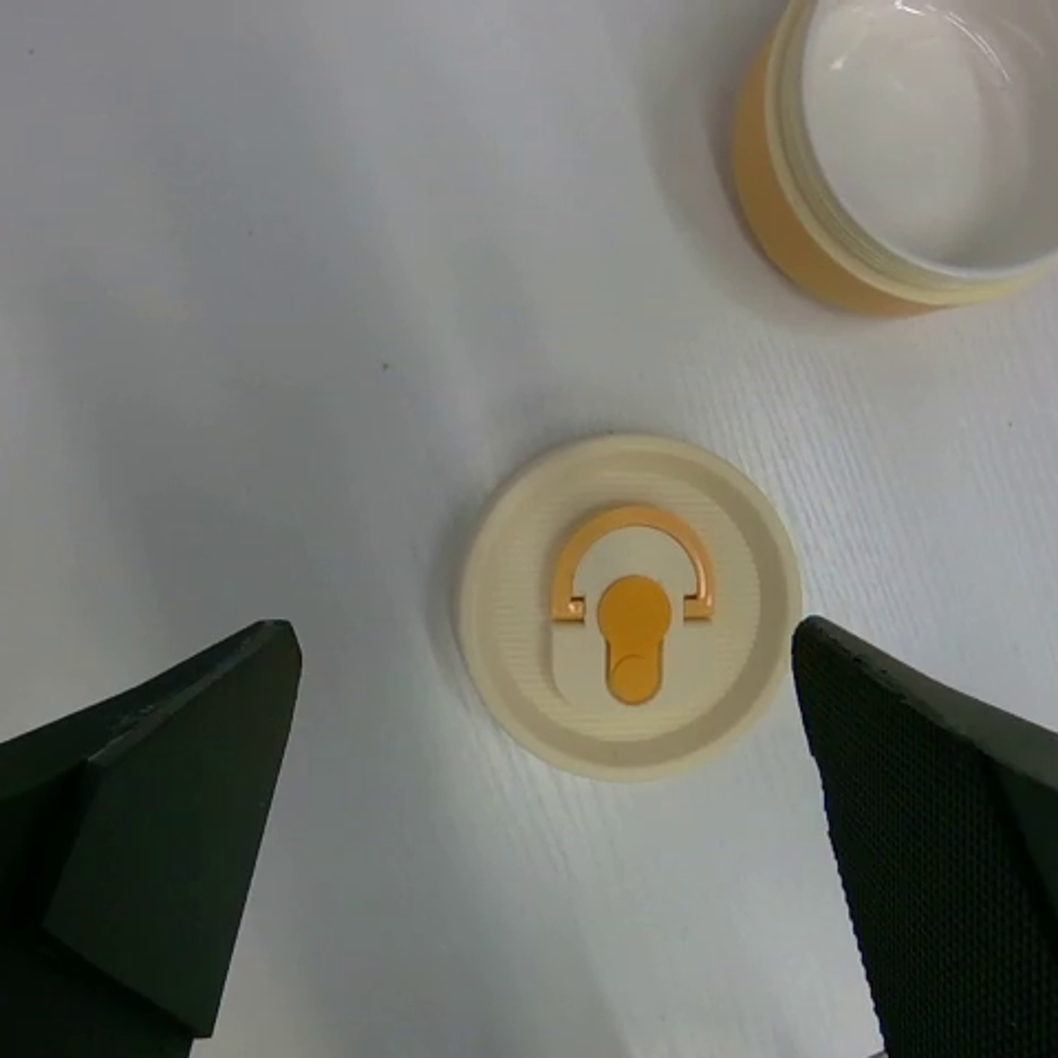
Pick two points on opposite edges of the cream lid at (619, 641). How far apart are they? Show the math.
Physical size ≈ 11.4 cm
Opposite edges: (586, 775), (670, 440)
Size in the image = √((670 − 586)² + (775 − 440)²) = 345 px
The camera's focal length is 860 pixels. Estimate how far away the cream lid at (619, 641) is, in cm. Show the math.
Depth = focal length × physical size / size in the image = 860 × 11.4 / 345 = 28.4 cm
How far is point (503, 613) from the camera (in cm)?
27.9
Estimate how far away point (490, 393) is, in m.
0.287
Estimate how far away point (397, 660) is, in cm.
28.8
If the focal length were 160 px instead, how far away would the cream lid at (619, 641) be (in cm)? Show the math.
Depth = focal length × physical size / size in the image = 160 × 11.4 / 345 = 5.3 cm
